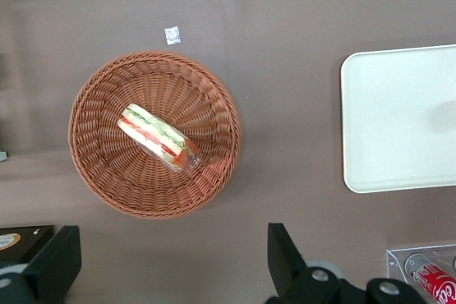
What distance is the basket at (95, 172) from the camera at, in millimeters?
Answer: Somewhere near 571 mm.
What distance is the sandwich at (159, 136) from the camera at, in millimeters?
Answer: Somewhere near 497 mm.
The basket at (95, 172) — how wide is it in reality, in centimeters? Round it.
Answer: I'd estimate 29 cm.
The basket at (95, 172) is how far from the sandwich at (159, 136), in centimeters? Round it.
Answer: 16 cm
